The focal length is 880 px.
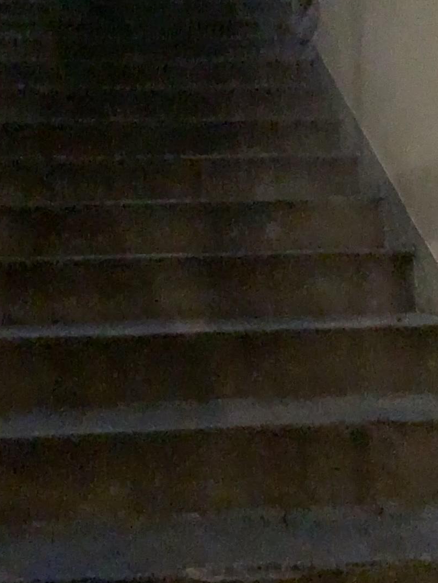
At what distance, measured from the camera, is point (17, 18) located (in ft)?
15.7

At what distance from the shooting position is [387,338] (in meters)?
2.22

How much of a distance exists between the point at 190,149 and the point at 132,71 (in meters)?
0.93

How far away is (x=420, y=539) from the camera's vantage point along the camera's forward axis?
1.62 meters

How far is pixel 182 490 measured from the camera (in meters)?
1.79

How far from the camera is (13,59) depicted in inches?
167

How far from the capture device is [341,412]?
1907 mm

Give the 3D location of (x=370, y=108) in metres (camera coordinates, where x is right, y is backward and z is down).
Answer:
(0.52, -2.99, -0.63)

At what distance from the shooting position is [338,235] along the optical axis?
267cm

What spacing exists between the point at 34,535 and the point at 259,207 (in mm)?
1500

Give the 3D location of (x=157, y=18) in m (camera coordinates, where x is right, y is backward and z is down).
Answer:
(-0.34, -4.78, -1.49)

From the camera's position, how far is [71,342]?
2164 mm

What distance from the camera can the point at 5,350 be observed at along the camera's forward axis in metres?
2.14

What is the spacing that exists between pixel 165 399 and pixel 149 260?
62 centimetres

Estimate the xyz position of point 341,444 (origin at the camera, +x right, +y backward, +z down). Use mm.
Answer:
(258, -1832, 321)

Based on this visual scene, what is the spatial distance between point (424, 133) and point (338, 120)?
4.00 ft
